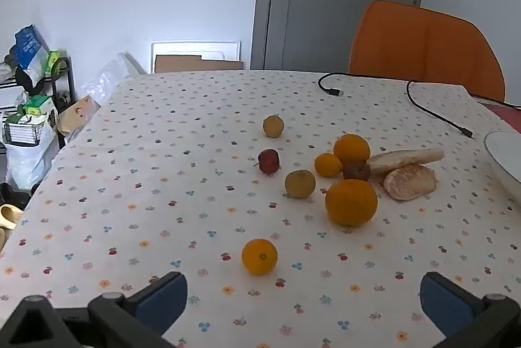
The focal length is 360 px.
Q1. If the yellowish fruit at (350, 200) is towed to the right on screen, is it being pulled toward the small orange at (260, 254)?
[A] yes
[B] no
A1. B

Q2. Rotate the picture so its right edge becomes the top. Is the yellowish fruit at (350, 200) now below or above the small orange at (260, 254)?
[A] below
[B] above
A2. B

